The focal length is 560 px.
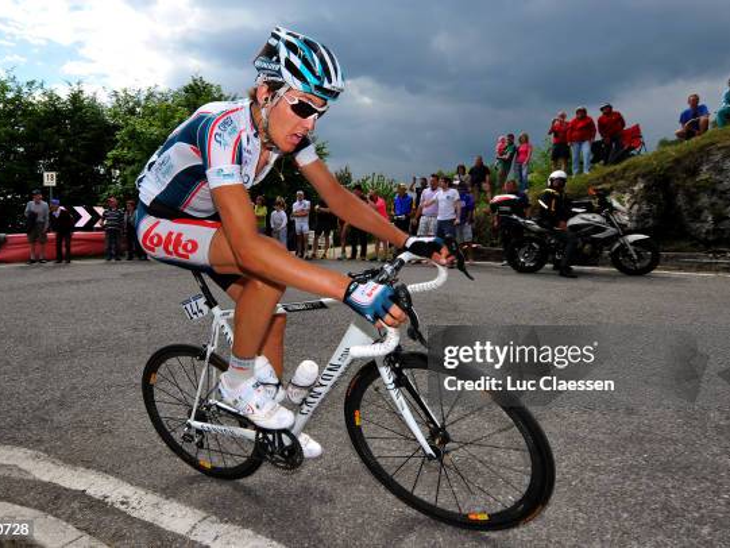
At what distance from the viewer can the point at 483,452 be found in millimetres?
2429

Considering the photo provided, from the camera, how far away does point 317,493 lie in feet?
8.55

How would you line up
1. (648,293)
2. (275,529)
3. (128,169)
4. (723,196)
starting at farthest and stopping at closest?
(128,169), (723,196), (648,293), (275,529)

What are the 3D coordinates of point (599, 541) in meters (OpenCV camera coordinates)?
(0.92, 1.05, 2.20)

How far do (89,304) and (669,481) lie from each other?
7.61 metres

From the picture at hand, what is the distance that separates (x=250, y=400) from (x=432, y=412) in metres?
0.79

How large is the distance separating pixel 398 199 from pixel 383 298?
42.4 feet

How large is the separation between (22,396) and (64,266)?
1132 centimetres

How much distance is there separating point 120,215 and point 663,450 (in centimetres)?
1614

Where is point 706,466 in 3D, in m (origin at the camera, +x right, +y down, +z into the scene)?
(1.70, 0.96, 2.81)

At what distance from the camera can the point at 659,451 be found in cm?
300

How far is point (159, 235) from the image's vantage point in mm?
2625

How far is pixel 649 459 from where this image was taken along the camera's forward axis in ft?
9.54

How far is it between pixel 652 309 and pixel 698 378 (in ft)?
9.64

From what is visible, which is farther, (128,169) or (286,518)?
(128,169)

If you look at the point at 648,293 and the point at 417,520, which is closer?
the point at 417,520

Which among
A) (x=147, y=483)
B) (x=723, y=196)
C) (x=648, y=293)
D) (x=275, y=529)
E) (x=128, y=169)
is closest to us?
(x=275, y=529)

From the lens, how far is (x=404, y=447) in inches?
101

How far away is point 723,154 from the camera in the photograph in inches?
512

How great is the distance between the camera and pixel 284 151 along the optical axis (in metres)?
2.48

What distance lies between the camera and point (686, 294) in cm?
801

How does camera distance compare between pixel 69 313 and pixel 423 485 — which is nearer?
pixel 423 485

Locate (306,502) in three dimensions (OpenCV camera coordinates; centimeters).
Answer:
(-26, 104, 252)
